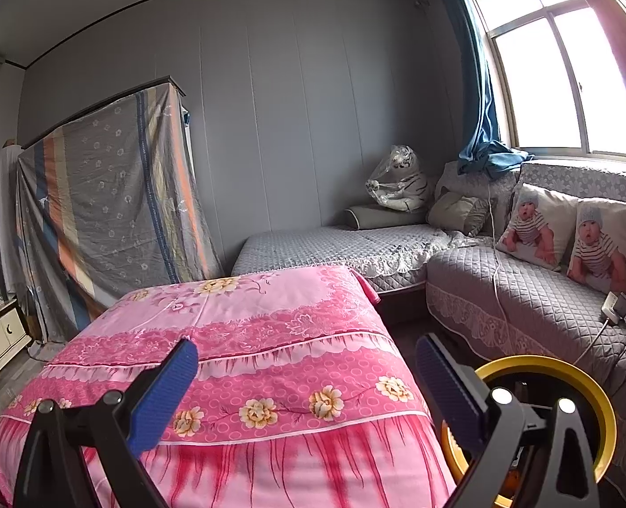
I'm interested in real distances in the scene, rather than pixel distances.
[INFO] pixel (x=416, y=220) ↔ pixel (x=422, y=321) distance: 0.86 m
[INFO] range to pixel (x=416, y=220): 1.94 m
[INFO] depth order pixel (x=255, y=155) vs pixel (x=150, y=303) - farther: pixel (x=255, y=155)
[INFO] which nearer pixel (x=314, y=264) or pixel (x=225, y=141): pixel (x=314, y=264)
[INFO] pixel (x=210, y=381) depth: 0.35 m
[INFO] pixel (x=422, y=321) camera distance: 1.37 m
